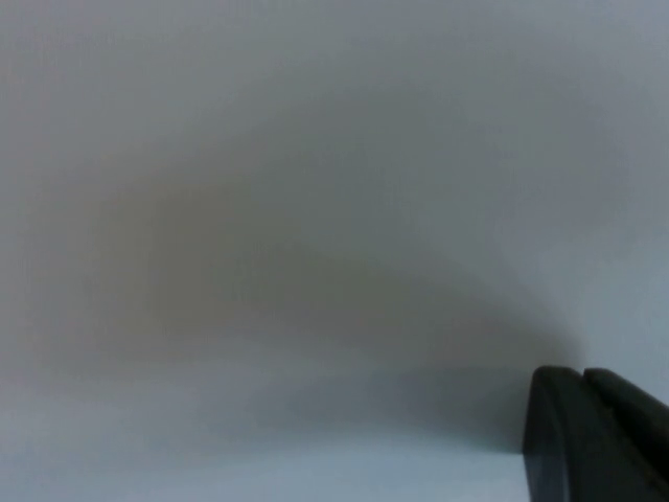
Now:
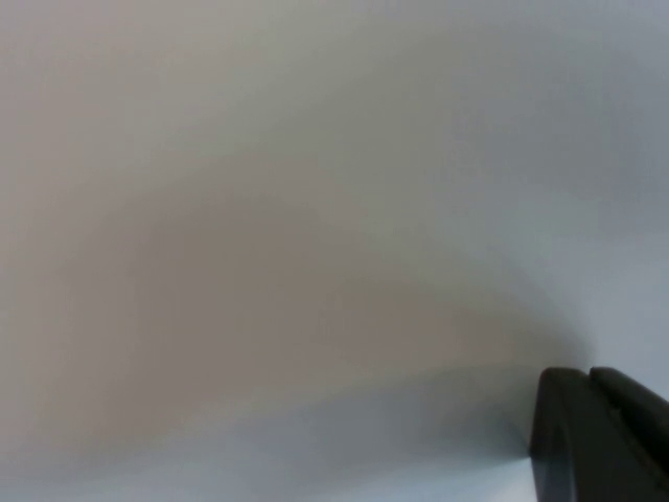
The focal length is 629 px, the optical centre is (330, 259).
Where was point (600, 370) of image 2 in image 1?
on the gripper
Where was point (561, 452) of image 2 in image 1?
on the gripper
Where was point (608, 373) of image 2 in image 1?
on the gripper
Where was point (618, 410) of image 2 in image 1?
on the gripper
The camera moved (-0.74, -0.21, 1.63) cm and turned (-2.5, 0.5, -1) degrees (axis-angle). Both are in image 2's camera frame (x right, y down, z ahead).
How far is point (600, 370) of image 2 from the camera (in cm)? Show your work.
In image 1: it moves with the camera, so can't triangulate
Depth ≈ 11.0 cm
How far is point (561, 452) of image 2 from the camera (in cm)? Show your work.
In image 1: it moves with the camera, so can't triangulate
Depth ≈ 9.5 cm
